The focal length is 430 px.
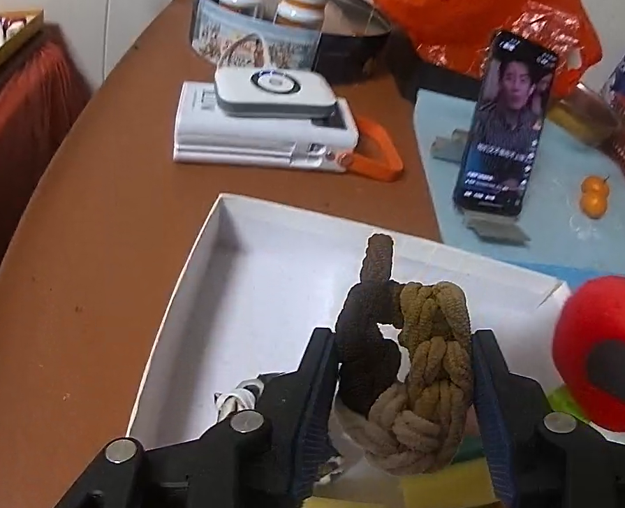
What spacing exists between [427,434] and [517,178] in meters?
0.32

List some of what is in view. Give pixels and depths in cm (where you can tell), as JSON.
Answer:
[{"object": "white box", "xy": [241, 266], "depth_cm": 27.4}, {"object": "stand", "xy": [495, 228], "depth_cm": 34.9}, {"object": "braided rope toy", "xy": [408, 364]}]

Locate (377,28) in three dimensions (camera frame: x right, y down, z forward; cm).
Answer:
(7.0, -27.8, 47.7)

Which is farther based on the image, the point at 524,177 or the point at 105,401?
the point at 524,177

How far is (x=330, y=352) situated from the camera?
10.8 centimetres

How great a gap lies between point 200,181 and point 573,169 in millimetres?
487

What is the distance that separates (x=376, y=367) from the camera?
4.31 inches

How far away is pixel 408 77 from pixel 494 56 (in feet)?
0.64

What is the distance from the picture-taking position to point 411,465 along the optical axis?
0.339ft

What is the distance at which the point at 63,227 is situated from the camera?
0.845 feet

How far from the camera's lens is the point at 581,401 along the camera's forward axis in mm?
141

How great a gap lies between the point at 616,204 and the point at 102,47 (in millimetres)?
880

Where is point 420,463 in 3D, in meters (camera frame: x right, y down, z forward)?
(0.026, 0.056, 0.102)

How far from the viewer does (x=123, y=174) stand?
11.94 inches

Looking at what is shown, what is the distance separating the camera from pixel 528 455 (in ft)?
0.22

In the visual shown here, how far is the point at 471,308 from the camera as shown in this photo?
291 mm

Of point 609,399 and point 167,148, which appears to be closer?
point 609,399

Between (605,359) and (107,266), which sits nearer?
(605,359)
